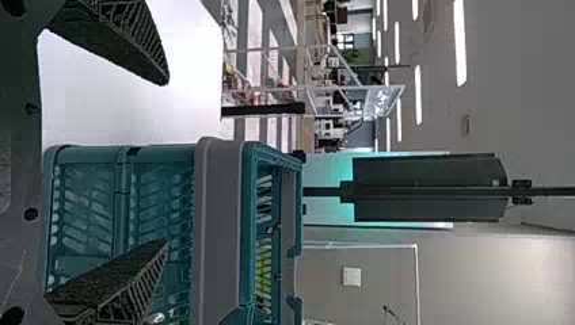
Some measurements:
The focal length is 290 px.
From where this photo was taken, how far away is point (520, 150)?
276.3 centimeters.
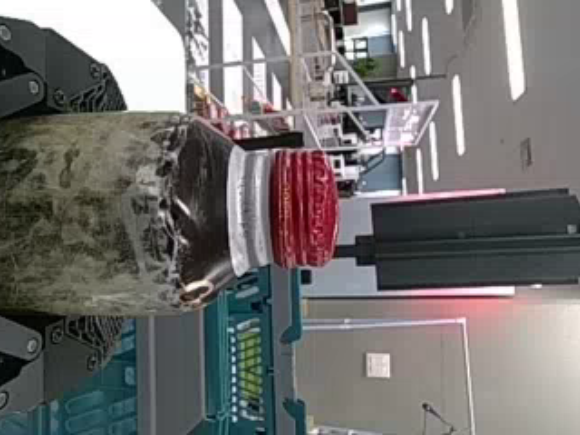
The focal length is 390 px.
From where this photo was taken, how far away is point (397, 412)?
212.1 centimeters.
